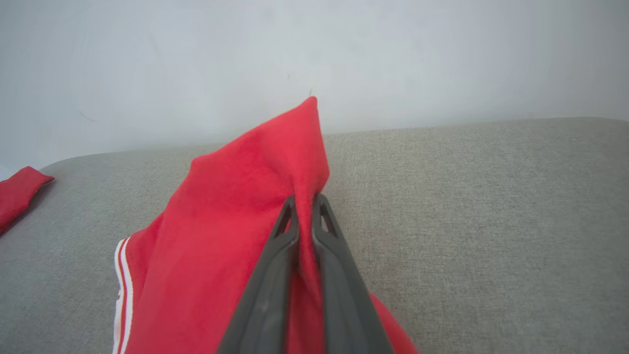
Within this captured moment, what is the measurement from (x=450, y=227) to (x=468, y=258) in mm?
24

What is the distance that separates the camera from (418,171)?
0.211m

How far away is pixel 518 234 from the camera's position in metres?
0.164

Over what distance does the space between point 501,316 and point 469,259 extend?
0.035m

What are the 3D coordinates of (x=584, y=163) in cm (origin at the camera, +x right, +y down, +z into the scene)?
(24.9, -1.0, 21.1)

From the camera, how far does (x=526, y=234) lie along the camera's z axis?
16.4 centimetres

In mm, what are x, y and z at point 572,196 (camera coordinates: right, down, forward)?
(207, 18, 184)

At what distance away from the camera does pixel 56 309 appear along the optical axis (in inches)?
5.87

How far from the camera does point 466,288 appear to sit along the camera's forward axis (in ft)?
0.470

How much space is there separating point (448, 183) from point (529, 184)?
0.067 metres

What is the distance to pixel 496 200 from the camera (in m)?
0.186

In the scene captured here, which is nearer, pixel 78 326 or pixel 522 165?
pixel 78 326

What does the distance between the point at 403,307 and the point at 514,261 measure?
81mm

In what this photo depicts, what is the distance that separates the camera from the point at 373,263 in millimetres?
157

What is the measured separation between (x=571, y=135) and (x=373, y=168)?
221 millimetres

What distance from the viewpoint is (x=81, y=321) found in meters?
0.143

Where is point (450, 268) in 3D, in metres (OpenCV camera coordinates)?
(0.087, 0.059, 0.152)

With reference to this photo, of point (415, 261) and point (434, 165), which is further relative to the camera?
point (434, 165)

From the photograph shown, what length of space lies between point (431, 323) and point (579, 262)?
0.111 meters

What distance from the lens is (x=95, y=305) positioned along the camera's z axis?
151 millimetres

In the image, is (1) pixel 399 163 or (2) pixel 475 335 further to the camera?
(1) pixel 399 163
